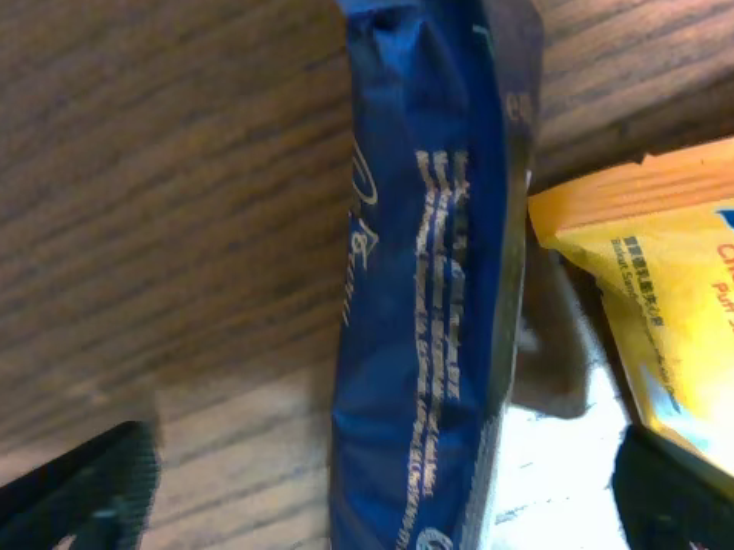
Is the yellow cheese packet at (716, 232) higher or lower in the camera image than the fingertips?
The yellow cheese packet at (716, 232) is higher in the camera image.

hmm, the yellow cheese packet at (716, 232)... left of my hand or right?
Confirmed: right.

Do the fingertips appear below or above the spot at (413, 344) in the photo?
The fingertips appear below the spot at (413, 344) in the photo.

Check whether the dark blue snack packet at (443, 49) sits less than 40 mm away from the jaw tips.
no

